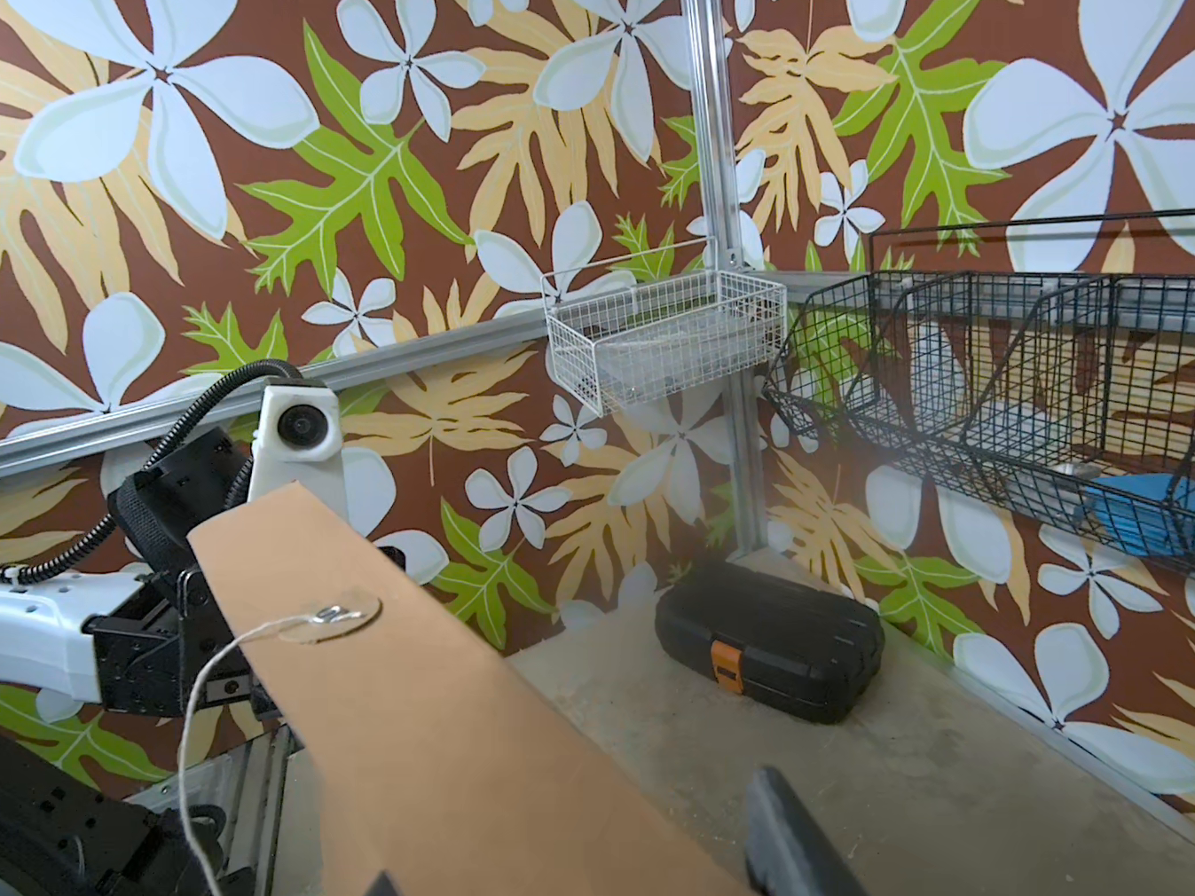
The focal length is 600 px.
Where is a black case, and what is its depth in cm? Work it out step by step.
Pixel: (797, 639)
Endpoints: (662, 597), (873, 675)
Apparent size = √((873 - 662)² + (675 - 597)²) = 225 px
Real size ≈ 25.1 cm
Distance = focal length × real size / apparent size = 600 × 25.1 / 225 = 66.9 cm
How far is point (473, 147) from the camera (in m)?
0.70
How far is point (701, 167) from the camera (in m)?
0.82
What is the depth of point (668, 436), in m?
0.91
